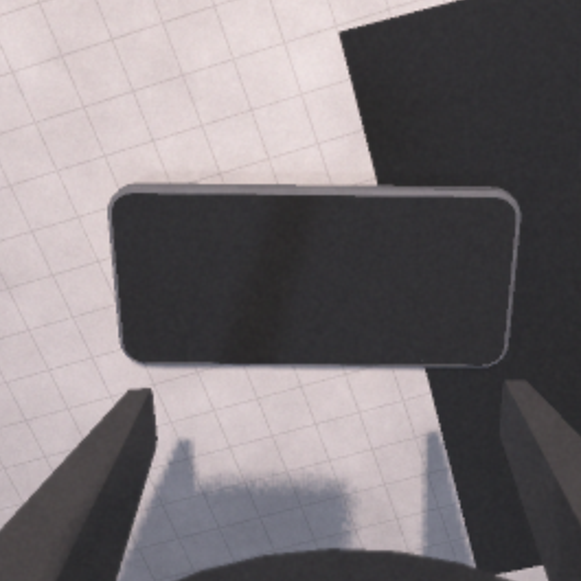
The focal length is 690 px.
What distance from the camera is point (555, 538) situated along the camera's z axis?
129mm

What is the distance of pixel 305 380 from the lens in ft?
0.977

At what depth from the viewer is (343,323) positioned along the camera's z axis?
0.276m

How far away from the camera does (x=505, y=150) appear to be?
24.9 cm

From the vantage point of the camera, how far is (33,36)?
0.244m

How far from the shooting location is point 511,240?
25.6cm

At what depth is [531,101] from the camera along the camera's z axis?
0.789 ft

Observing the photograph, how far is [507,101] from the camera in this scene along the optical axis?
0.241m

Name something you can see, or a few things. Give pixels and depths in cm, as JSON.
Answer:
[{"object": "phone", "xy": [314, 275], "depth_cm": 26.7}]
